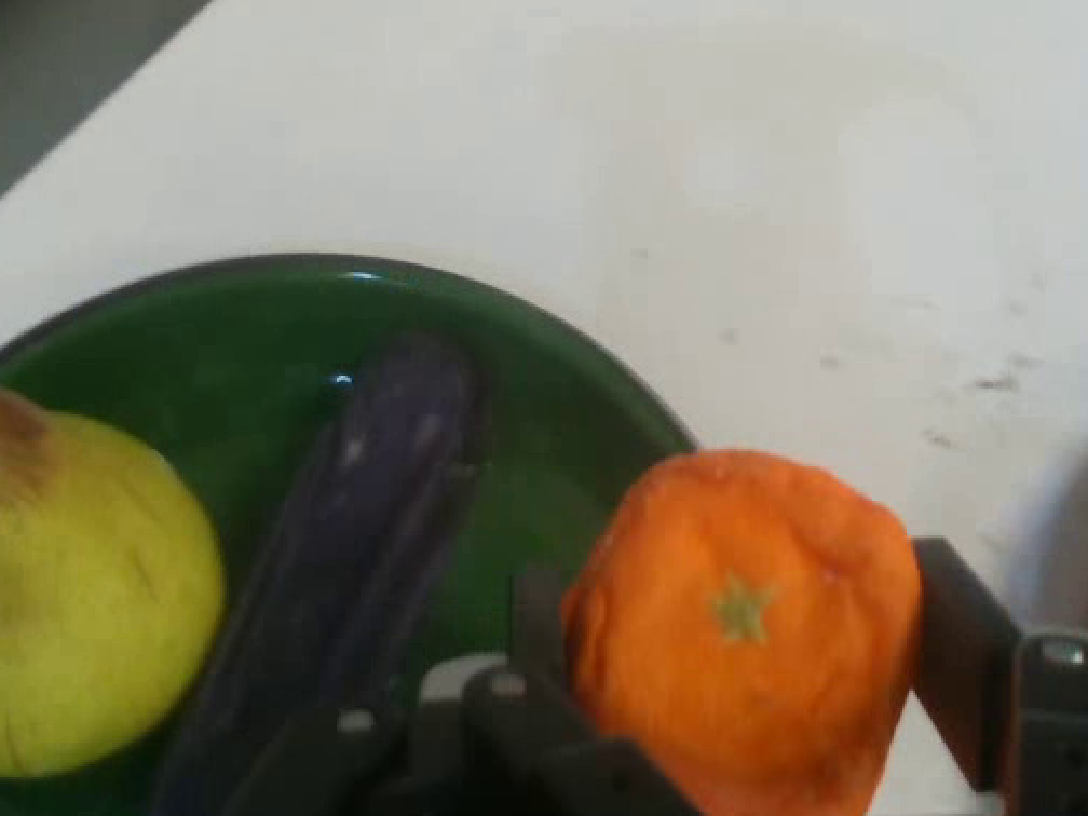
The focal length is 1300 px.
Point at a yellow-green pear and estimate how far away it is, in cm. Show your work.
Position in the image: (48, 570)
Endpoints: (33, 776), (57, 414)
Size in pixels = sqrt((57 - 33)**2 + (776 - 414)**2) = 363 px
Physical size ~ 7.2 cm
Depth = focal length * physical size / size in pixels = 1300 * 7.2 / 363 = 25.8 cm
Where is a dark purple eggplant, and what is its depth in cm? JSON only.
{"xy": [327, 612], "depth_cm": 29.5}
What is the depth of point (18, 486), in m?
0.239
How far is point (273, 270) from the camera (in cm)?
32.7
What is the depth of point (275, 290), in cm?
32.8
